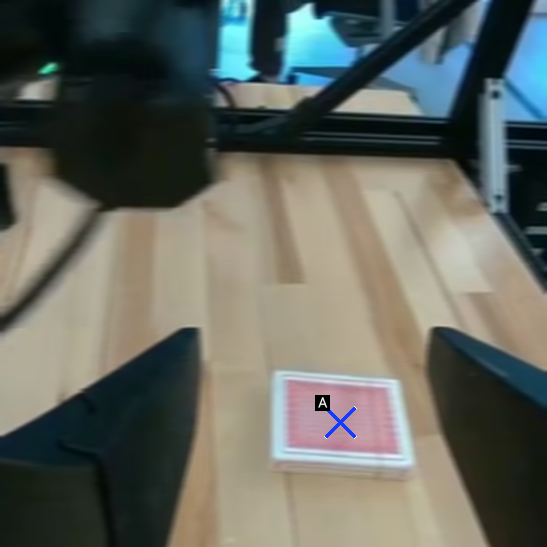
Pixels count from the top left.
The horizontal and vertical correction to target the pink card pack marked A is 3.2 centimeters to the right and 16.3 centimeters down.
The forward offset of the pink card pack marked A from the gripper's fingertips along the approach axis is 19.3 centimeters.
